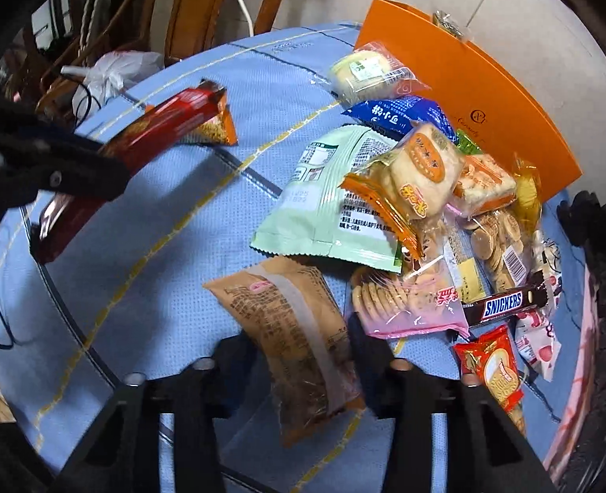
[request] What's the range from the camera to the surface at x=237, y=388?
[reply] 6.9 cm or so.
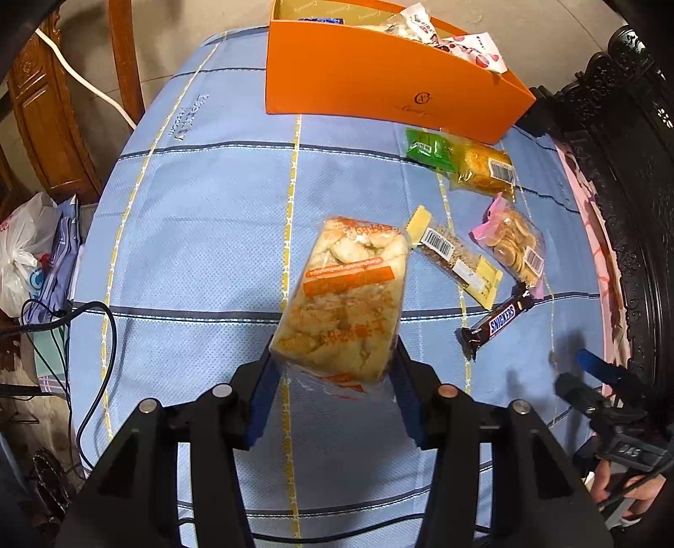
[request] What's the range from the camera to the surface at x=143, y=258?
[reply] 17.3 cm or so.
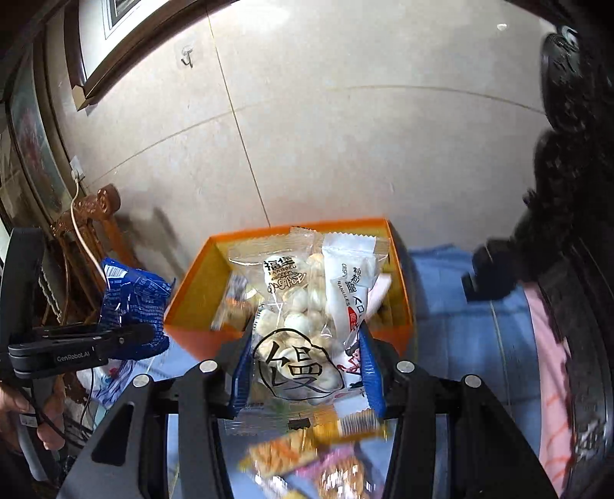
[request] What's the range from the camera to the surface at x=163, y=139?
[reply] 36.1 cm or so.
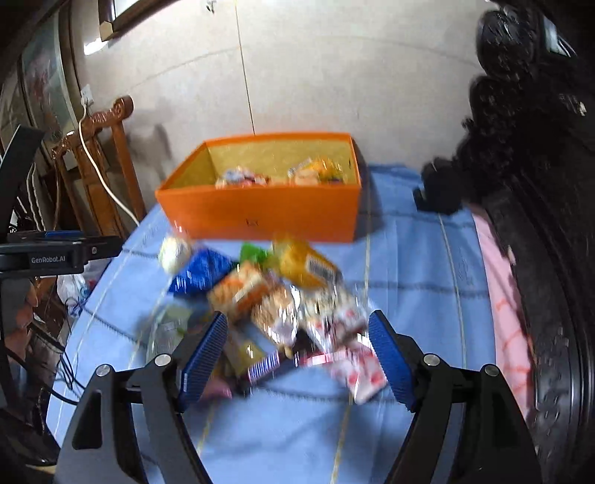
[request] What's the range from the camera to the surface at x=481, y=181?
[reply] 33.1 cm or so.
